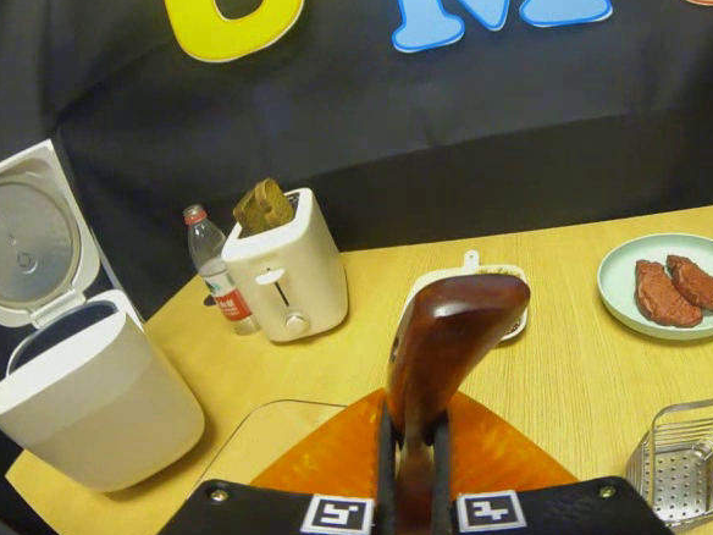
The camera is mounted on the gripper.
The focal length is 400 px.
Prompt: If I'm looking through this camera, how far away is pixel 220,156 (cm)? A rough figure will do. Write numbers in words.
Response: seventy-one centimetres

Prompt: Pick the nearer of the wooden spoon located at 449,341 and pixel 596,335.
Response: the wooden spoon located at 449,341

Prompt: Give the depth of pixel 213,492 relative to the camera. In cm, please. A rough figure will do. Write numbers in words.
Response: seven centimetres

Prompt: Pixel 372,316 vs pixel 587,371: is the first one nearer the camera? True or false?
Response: false

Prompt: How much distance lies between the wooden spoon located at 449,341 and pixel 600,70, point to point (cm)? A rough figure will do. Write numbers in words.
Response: sixty centimetres

